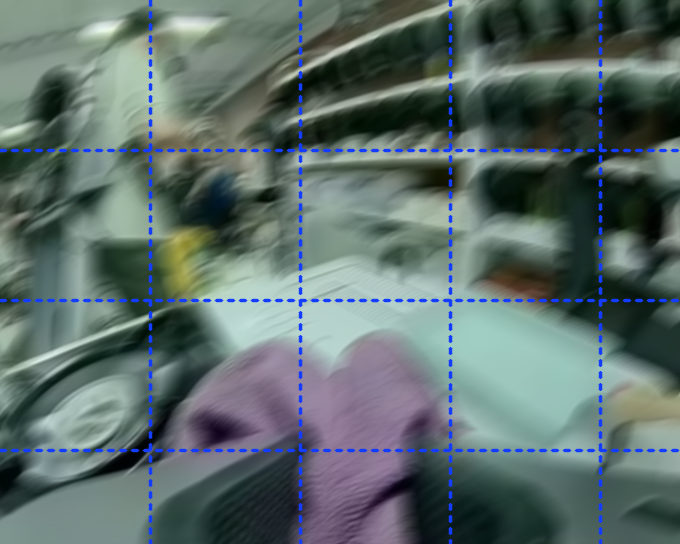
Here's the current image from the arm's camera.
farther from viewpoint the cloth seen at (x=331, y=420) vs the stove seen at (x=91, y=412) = the stove
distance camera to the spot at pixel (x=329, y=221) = 1.271 metres
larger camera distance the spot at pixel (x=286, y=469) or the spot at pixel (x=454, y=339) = the spot at pixel (x=454, y=339)
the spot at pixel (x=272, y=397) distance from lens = 0.101 metres
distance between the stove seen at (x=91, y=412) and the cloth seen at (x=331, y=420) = 0.181 metres
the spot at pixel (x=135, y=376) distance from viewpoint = 0.177 metres
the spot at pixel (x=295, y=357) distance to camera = 0.115 metres
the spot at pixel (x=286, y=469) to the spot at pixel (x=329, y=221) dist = 1.228 metres
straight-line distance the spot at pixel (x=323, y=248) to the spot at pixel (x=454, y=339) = 0.922 metres
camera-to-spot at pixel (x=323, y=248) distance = 1.213 metres
